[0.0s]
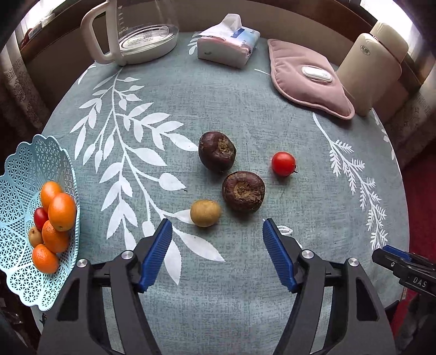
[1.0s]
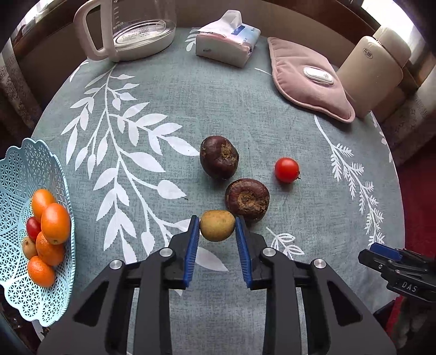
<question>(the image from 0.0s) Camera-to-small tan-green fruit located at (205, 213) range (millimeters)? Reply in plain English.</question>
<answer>Approximately 145 mm.</answer>
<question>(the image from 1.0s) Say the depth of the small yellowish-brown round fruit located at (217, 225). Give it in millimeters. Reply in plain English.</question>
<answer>Depth: 118 mm.</answer>
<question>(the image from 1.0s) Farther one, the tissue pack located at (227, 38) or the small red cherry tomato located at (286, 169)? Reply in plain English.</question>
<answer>It's the tissue pack.</answer>
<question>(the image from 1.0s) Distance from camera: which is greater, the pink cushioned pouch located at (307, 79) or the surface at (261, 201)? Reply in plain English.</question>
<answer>The pink cushioned pouch located at (307, 79) sits farther back.</answer>
